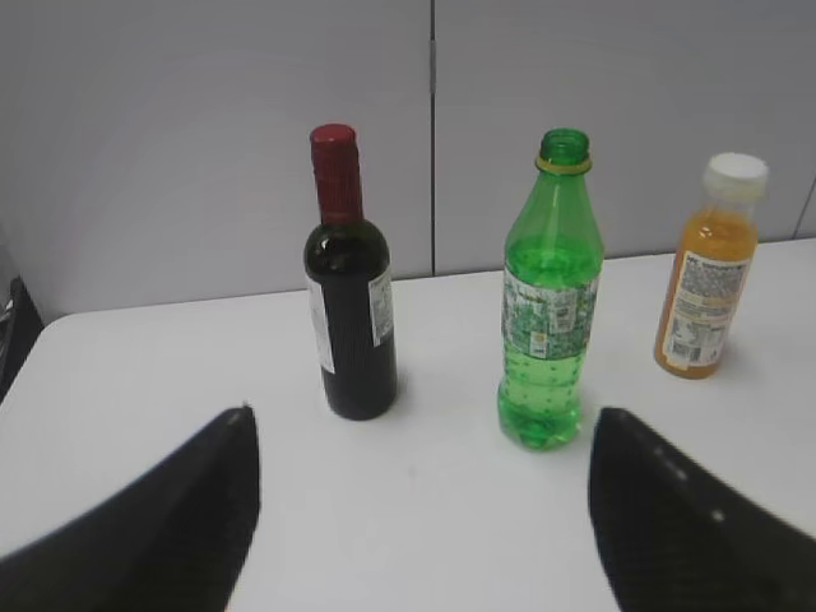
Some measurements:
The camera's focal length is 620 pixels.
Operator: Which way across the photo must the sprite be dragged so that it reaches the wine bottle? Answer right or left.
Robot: left
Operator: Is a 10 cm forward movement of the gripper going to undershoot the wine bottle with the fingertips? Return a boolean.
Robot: true
